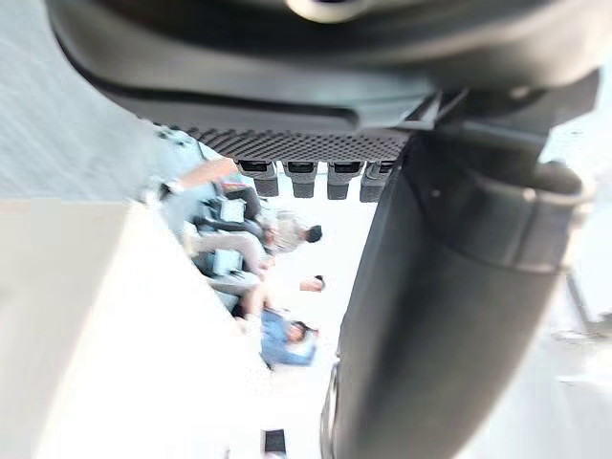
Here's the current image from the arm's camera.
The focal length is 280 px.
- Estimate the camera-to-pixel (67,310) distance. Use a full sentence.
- From the lens, pixel (67,310) is about 13.8 centimetres away.
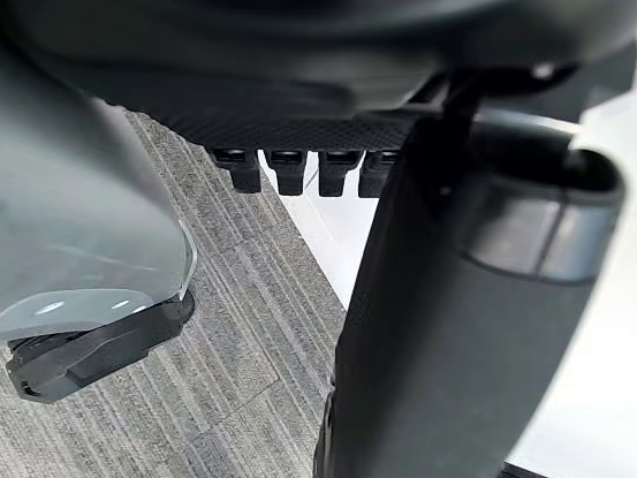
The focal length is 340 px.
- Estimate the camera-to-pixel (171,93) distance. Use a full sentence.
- From the lens, pixel (171,93) is about 5.5 centimetres away.
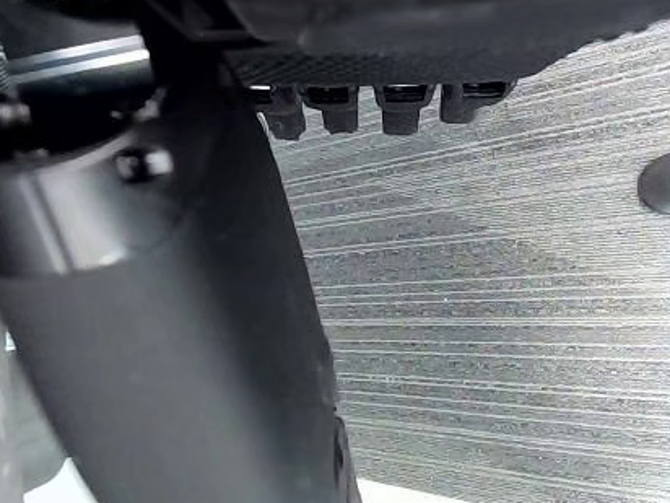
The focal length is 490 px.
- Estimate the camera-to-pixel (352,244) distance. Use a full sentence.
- From the lens, pixel (352,244) is about 77.7 centimetres away.
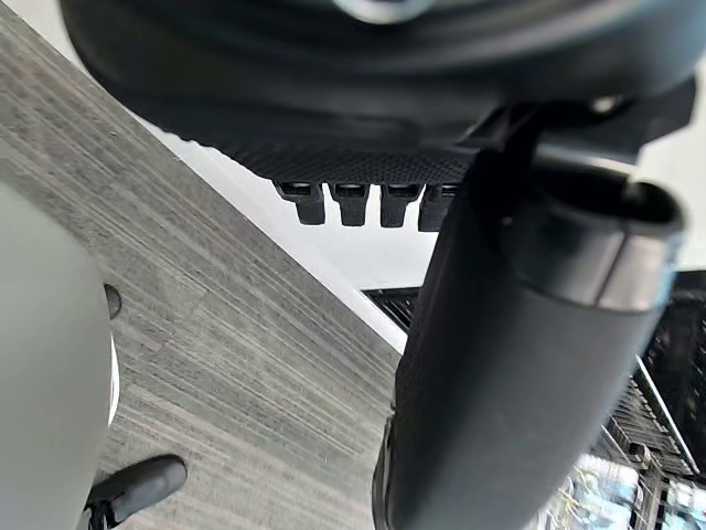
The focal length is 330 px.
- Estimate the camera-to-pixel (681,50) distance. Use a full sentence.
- From the lens, pixel (681,50) is about 4.1 centimetres away.
